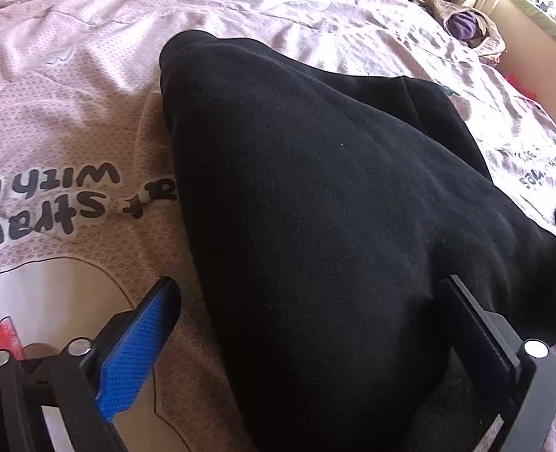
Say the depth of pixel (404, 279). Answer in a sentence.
I'd say 10.5 cm.
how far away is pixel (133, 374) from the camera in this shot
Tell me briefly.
8.0 cm from the camera.
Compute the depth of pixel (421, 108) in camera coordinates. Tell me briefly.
Somewhere near 18.7 cm.
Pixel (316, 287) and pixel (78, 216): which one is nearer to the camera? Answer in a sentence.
The nearer one is pixel (316, 287).
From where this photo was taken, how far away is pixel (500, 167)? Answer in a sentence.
That's 26.8 cm.
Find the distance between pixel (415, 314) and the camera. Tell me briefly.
Roughly 9.9 cm from the viewpoint.
